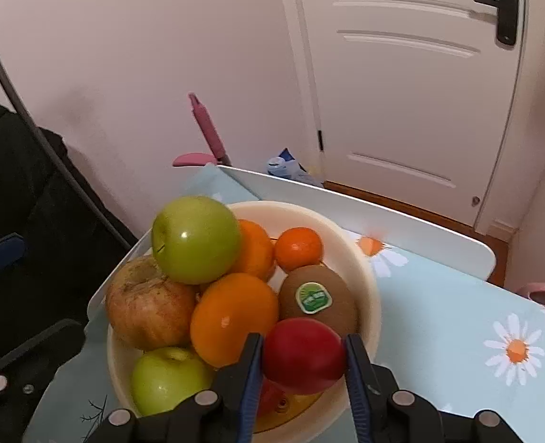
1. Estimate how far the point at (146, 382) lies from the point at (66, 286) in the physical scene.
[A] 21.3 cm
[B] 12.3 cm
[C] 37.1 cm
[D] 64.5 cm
[C]
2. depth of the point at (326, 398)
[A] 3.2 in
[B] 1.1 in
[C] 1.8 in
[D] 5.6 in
[D]
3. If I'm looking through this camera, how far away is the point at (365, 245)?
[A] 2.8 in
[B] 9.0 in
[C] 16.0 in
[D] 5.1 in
[B]
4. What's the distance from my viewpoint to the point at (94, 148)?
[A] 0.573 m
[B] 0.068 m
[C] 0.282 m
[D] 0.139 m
[A]
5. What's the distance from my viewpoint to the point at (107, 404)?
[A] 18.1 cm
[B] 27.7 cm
[A]
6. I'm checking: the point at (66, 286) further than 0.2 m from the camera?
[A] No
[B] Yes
[B]
